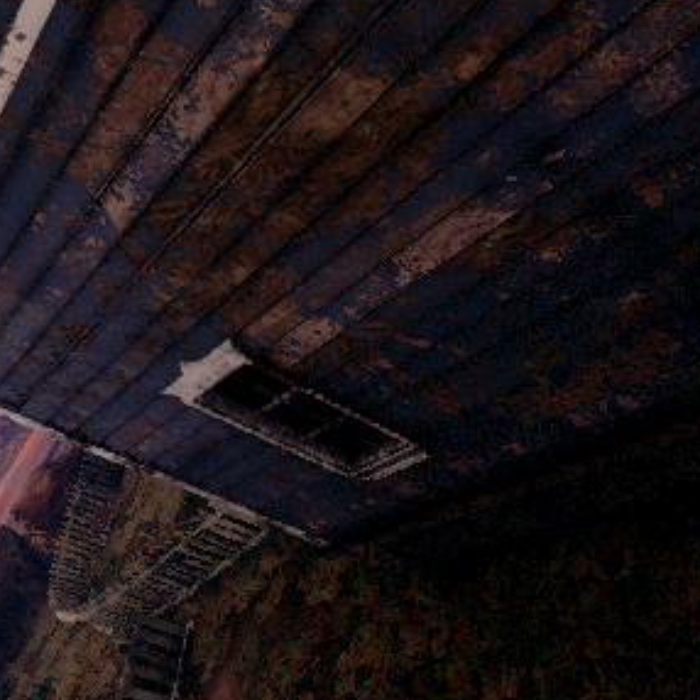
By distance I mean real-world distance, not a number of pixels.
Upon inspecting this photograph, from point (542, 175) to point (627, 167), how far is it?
1.25 ft

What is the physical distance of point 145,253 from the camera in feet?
15.1

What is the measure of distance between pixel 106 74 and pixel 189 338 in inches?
82.2

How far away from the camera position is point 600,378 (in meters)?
4.58

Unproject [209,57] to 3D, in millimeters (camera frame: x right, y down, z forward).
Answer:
(-565, -1238, 3303)

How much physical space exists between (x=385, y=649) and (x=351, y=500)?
7.15ft

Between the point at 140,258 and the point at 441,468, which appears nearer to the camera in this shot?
the point at 140,258

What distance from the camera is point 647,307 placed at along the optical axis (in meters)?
3.92

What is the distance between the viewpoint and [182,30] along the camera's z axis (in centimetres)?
321

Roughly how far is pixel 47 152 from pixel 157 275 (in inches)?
36.7

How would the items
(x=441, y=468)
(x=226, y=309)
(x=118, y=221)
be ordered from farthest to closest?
(x=441, y=468) → (x=226, y=309) → (x=118, y=221)

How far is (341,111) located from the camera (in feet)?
10.9

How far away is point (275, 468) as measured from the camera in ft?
22.1

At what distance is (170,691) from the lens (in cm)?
1255

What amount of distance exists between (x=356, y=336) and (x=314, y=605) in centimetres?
612

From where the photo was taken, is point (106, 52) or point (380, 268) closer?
point (106, 52)

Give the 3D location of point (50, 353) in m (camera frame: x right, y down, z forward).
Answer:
(-1.97, -0.03, 5.90)

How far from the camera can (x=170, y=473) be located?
7.24m

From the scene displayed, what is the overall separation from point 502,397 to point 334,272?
4.81 feet

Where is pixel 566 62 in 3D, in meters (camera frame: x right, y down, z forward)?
(0.84, -1.12, 2.81)

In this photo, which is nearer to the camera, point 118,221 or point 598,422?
point 118,221

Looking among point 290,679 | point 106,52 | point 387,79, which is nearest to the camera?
point 387,79

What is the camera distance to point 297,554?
36.7 feet
